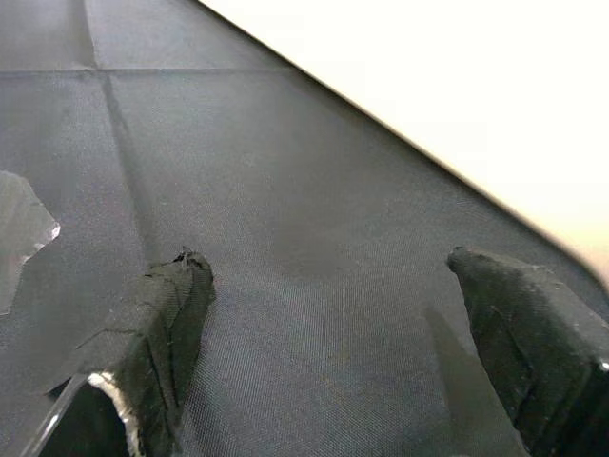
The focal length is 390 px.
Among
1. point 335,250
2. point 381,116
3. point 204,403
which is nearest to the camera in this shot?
point 204,403

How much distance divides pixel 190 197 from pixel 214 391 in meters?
0.081

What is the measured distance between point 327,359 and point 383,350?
18mm

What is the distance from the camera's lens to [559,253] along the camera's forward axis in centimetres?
16.2

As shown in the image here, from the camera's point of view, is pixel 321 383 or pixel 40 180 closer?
pixel 321 383

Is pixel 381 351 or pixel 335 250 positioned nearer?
pixel 381 351

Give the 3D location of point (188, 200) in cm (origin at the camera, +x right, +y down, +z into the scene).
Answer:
(-4.8, -1.0, 15.4)

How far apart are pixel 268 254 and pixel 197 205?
38 millimetres

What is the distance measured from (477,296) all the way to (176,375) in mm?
68

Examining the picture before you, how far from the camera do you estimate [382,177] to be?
184 millimetres

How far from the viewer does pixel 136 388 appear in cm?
6.2

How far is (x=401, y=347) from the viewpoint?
12.1 centimetres

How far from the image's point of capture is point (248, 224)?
0.150m

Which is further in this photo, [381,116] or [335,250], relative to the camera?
[381,116]

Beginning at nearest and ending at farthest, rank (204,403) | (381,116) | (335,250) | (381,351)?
(204,403), (381,351), (335,250), (381,116)

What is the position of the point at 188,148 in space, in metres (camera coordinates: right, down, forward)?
(-0.055, -0.036, 0.176)

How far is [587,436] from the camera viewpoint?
62 millimetres

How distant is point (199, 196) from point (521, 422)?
12.9 cm

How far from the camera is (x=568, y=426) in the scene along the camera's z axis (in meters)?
0.064

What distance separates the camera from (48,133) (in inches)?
6.41

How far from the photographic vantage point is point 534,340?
68mm

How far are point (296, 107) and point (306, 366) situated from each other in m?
0.148

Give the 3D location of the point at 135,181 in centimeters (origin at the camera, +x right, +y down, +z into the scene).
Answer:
(-7.0, -1.8, 15.4)
